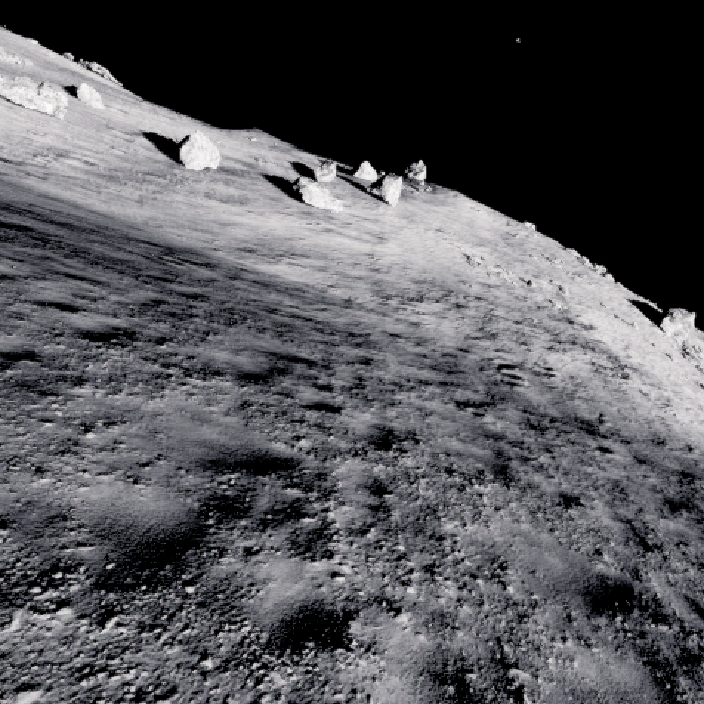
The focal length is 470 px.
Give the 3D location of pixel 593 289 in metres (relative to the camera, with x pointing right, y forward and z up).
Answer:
(25.86, 52.39, 6.77)

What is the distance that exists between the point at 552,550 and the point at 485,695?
2894 mm

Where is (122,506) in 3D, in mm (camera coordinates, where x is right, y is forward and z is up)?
(-1708, 3418, -1144)

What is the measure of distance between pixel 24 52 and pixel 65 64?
16.0 feet

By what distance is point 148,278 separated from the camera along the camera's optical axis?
1015 centimetres

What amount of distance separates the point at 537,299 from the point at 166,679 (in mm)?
38379

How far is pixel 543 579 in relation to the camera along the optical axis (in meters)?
5.02

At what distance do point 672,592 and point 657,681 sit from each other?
7.24 ft

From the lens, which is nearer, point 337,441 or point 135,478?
point 135,478

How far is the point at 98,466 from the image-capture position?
3.73 meters

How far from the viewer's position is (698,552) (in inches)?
306

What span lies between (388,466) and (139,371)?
3.30m

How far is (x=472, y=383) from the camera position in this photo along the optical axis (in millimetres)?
13141

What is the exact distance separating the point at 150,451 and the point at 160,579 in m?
1.49

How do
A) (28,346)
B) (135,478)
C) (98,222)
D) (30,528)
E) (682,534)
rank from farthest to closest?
(98,222), (682,534), (28,346), (135,478), (30,528)

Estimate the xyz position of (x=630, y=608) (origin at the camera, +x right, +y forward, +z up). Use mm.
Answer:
(2941, 5199, -2721)

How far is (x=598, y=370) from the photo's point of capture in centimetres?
2231

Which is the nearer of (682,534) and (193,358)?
(193,358)

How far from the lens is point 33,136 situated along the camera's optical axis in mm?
22037

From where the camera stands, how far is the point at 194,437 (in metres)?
4.76

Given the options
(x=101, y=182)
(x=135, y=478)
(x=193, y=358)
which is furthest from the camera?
(x=101, y=182)

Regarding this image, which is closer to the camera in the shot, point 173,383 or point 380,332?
point 173,383

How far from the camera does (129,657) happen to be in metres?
2.42
